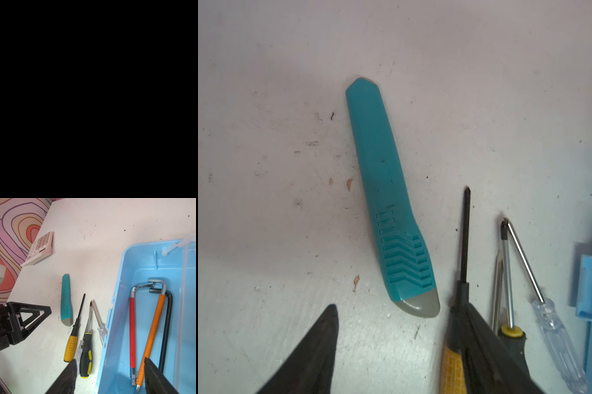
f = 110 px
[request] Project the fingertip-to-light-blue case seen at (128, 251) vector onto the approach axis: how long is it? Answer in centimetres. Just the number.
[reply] 16.8
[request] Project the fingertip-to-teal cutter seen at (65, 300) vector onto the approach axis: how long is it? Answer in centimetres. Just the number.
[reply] 23.0
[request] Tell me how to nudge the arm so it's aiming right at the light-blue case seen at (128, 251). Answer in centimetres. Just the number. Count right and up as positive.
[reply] +4.0, +6.8
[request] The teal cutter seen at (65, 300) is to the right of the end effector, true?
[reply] no
